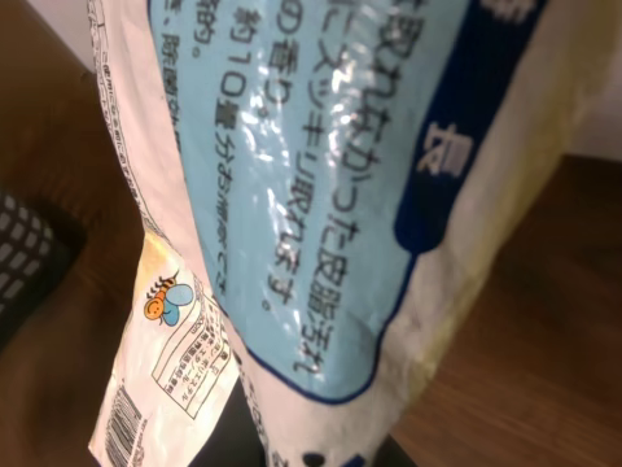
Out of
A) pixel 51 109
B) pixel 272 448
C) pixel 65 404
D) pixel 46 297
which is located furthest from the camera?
pixel 51 109

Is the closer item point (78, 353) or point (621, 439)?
point (621, 439)

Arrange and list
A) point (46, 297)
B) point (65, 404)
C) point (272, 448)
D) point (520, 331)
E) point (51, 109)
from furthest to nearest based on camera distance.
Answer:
point (51, 109) → point (46, 297) → point (65, 404) → point (520, 331) → point (272, 448)

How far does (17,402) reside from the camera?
48.5 centimetres

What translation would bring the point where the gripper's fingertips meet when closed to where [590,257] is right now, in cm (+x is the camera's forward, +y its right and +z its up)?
(28.9, 25.2, 1.3)

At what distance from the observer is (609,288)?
367 mm

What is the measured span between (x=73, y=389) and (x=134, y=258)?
0.562 ft

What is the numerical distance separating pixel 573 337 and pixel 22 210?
1.999ft

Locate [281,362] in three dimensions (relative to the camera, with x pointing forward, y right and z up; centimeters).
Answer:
(6.8, -0.5, -2.1)

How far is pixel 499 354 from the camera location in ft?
1.200

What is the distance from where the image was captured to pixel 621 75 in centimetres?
34.6

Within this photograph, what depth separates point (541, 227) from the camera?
41.0cm

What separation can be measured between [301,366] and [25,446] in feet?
1.805

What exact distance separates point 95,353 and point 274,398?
502mm

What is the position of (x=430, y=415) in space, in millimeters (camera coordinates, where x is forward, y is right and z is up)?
(358, 100, -152)

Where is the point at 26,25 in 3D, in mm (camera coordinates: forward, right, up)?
(749, -535, 392)

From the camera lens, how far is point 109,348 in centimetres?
48.5

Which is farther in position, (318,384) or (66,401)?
(66,401)

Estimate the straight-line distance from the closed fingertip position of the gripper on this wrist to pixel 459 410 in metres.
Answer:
0.310

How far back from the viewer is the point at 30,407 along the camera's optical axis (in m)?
0.476

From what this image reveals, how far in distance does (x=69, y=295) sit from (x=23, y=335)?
3.07 inches

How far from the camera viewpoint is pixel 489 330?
37.8 centimetres

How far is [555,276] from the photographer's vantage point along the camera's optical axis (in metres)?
0.384

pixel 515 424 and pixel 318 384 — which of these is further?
pixel 515 424

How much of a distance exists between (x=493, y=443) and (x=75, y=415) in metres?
0.424

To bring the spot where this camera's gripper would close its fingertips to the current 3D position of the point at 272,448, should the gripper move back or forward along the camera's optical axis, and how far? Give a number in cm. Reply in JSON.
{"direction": "back", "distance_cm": 3.3}

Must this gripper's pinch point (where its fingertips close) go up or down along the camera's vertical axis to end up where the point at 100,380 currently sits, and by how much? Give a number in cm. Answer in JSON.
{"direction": "down", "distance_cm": 13.4}
